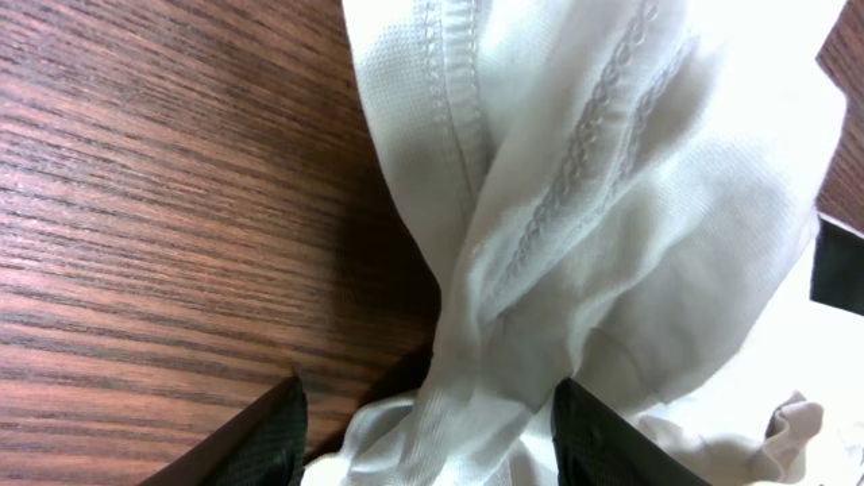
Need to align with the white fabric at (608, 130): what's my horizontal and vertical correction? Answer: right: 24 mm, up: 60 mm
